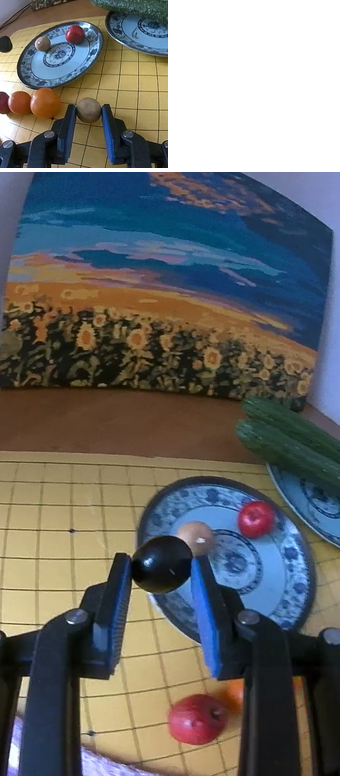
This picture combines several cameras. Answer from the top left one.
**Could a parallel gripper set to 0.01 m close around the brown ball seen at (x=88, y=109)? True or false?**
False

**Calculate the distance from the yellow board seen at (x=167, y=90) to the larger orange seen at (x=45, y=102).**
About 0.136 m

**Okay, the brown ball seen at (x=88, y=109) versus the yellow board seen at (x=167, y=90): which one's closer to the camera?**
The brown ball

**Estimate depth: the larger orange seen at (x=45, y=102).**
About 0.137 m

